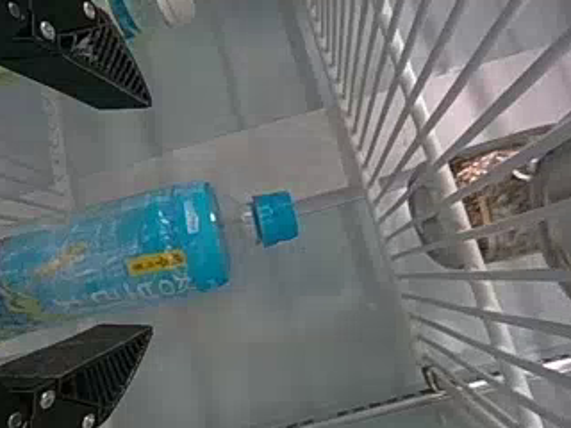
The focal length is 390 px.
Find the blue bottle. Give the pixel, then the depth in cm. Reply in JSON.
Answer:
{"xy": [115, 246], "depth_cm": 19.8}

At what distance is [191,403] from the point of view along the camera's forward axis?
356 millimetres

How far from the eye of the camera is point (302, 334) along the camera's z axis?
0.360 metres

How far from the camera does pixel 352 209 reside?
0.374 m

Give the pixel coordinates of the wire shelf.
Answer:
(445, 182)

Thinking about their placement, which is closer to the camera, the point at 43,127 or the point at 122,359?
the point at 122,359

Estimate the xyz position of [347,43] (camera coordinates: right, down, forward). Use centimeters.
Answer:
(4.8, -13.4, 30.2)

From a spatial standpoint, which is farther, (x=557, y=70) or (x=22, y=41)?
(x=557, y=70)

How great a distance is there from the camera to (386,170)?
354mm

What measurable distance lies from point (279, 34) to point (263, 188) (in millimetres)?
167

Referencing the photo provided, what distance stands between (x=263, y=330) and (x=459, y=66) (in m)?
0.334

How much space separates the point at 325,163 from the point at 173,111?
0.556ft

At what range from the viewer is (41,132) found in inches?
15.29

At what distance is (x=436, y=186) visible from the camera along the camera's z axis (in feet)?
0.602

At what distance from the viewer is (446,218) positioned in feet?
0.594

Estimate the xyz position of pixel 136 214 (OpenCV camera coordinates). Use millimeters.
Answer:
(-78, 0, 203)

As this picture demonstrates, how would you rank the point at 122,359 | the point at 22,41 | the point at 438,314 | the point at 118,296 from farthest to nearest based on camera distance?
the point at 438,314, the point at 118,296, the point at 122,359, the point at 22,41

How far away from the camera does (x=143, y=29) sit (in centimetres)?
24.5

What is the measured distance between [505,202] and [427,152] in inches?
1.91
